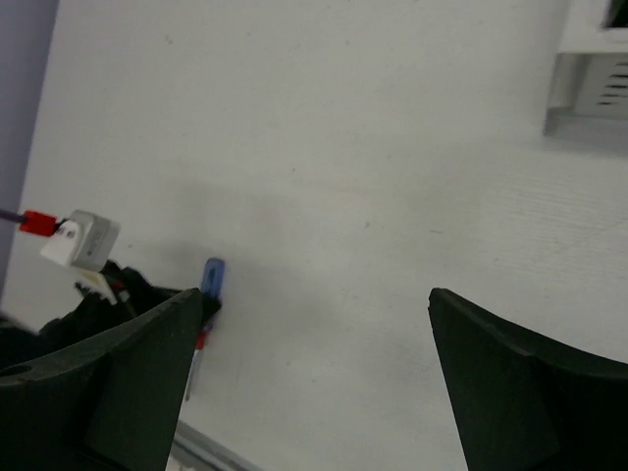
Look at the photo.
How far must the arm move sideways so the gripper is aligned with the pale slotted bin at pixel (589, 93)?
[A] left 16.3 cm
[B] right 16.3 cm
B
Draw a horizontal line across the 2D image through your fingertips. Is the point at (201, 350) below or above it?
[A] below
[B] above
A
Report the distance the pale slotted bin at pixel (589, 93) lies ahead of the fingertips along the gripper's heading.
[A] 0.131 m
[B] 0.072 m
A
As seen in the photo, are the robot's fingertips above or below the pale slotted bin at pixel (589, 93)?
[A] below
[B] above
A
